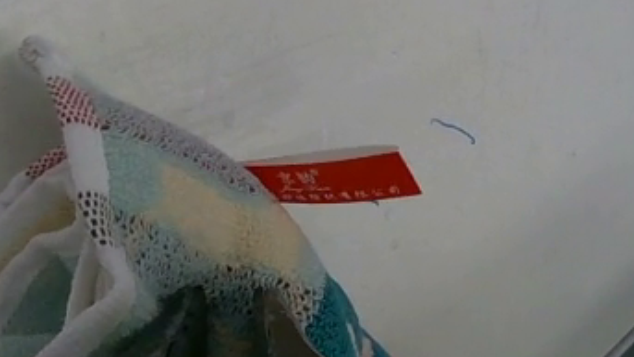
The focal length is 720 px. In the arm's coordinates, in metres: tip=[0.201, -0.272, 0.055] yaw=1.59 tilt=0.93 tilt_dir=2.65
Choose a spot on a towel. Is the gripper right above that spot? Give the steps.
Towel: at (130, 215)
Going straight down, the gripper lands at: (231, 298)
Offset right in the image: about -0.023 m
Offset up in the image: about 0.019 m
Image right, in the arm's axes = (cos(yaw), sin(yaw)) = (cos(1.59), sin(1.59)) = (-0.019, 1.000)
Image up, in the arm's axes = (-sin(yaw), cos(yaw)) = (-1.000, -0.019)
Move = offset right * image right + offset up * image up = -0.023 * (-0.019, 1.000) + 0.019 * (-1.000, -0.019) = (-0.019, -0.023) m
New position = tip + move = (0.201, -0.272) + (-0.019, -0.023) = (0.182, -0.295) m
Distance to move = sqrt((-0.019)^2 + (-0.023)^2) = 0.030 m
Lined up (within 0.02 m)? 0.030 >= 0.02, so no
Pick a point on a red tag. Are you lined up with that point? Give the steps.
Red tag: at (355, 174)
Going straight down, the gripper lands at: (231, 298)
Offset right in the image: about 0.030 m
Offset up in the image: about 0.024 m
Image right, in the arm's axes = (cos(yaw), sin(yaw)) = (cos(1.59), sin(1.59)) = (-0.019, 1.000)
Image up, in the arm's axes = (-sin(yaw), cos(yaw)) = (-1.000, -0.019)
Move = offset right * image right + offset up * image up = 0.030 * (-0.019, 1.000) + 0.024 * (-1.000, -0.019) = (-0.025, 0.030) m
New position = tip + move = (0.201, -0.272) + (-0.025, 0.030) = (0.176, -0.242) m
Distance to move = sqrt((-0.025)^2 + 0.030^2) = 0.039 m
Lined up (within 0.02 m)? 0.039 >= 0.02, so no
